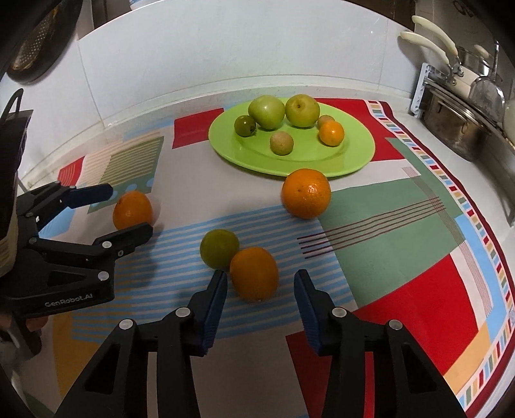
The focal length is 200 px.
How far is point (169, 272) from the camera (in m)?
0.141
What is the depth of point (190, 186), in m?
0.198
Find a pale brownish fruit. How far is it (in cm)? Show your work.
Position in the image: (281, 143)
Opposite edges: (269, 143), (294, 143)
Span in pixels = 294 - 269 = 25 px
Actual span ~ 2.7 cm
Distance from the camera = focal length * actual span / span in pixels = 200 * 2.7 / 25 = 21.6 cm
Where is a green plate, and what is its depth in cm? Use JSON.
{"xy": [254, 160], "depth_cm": 19.4}
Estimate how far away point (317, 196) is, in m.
0.143
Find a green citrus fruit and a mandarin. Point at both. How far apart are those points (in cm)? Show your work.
Green citrus fruit: pixel (220, 248), depth ~ 12.8 cm
Mandarin: pixel (306, 193), depth ~ 14.4 cm
Difference in the image plane ~ 7.2 cm
Depth difference = 14.4 - 12.8 = 1.6 cm
Straight-line distance = sqrt(difference in the image plane**2 + depth difference**2) = sqrt(7.2**2 + 1.6**2) = 7.4 cm
